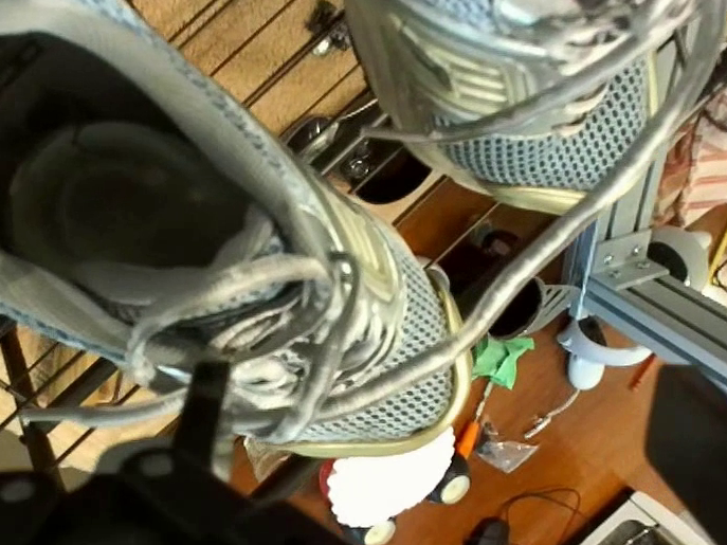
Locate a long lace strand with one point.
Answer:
(519, 272)

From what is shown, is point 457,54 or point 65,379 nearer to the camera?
point 457,54

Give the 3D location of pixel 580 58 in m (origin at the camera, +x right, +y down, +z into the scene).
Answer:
(0.051, -0.051, 0.194)

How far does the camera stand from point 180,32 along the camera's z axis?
1.608 feet

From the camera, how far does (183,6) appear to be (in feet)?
1.59

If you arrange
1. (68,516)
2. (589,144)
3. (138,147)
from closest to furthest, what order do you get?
1. (68,516)
2. (138,147)
3. (589,144)

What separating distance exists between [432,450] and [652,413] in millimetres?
658

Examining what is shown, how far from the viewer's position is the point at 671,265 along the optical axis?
0.88 metres

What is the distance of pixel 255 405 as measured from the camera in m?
0.20

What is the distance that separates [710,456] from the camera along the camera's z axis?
0.460ft

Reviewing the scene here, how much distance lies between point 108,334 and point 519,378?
80.6cm

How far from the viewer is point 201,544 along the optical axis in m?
0.09

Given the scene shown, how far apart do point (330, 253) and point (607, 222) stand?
710 millimetres

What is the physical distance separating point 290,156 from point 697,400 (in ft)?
0.33

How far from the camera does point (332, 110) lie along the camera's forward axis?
60.7cm

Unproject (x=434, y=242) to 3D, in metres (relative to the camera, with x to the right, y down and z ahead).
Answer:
(0.066, -0.028, 0.749)

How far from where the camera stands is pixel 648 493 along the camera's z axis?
3.988 ft

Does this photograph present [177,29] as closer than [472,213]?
Yes
